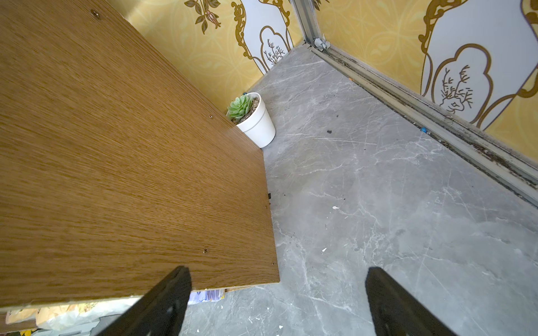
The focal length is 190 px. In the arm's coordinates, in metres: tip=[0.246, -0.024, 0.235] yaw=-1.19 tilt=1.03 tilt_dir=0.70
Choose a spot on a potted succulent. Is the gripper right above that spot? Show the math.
Potted succulent: at (256, 122)
Spot straight below the gripper: (347, 277)
Gap right in the picture ≈ -0.130 m
Gap up in the picture ≈ 0.267 m
Picture right, in the arm's axes = (cos(yaw), sin(yaw)) = (cos(-1.19), sin(-1.19)) = (0.372, -0.928)
Picture up, in the arm's axes = (-sin(yaw), cos(yaw)) = (0.928, 0.372)
Move = gap right · picture right + gap up · picture up = -0.130 · (0.372, -0.928) + 0.267 · (0.928, 0.372) = (0.199, 0.220) m
Goal = tip + move = (0.246, -0.024) + (0.199, 0.220) = (0.445, 0.196) m
Length of the move = √(0.199² + 0.220²) = 0.297 m
Lined up (within 0.02 m)? 0.297 ≥ 0.02, so no
